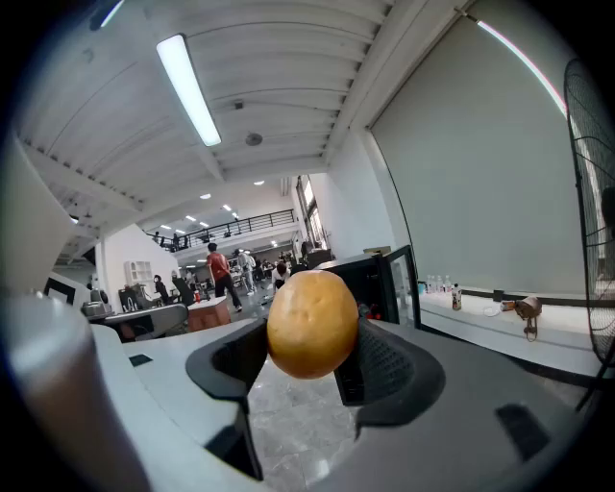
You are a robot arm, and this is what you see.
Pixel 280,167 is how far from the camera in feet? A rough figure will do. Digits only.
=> 9
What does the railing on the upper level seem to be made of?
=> Dark metal
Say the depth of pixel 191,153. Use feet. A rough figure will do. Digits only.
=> 5
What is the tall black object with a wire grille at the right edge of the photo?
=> It looks like a large standing fan.
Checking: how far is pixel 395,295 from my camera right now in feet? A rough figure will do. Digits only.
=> 2
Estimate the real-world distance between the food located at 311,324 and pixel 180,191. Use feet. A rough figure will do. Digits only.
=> 11
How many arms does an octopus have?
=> An octopus has eight arms.
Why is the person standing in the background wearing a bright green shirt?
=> The shirt is red, not green.
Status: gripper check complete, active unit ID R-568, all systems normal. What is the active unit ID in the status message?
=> The active unit ID is R-568.
